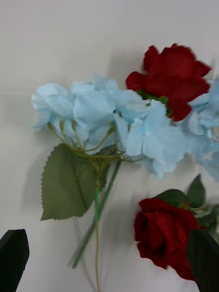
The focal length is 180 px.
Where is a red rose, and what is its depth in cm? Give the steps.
Pixel: (171, 82)
Endpoints: (144, 58), (197, 97)
Size in the image = sqrt((197 - 144)^2 + (97 - 58)^2) = 66 px
Actual size: about 8.4 cm
Depth = focal length * actual size / size in the image = 180 * 8.4 / 66 = 22.9 cm
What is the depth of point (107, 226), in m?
0.262
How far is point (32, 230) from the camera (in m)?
0.221
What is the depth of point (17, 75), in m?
0.191
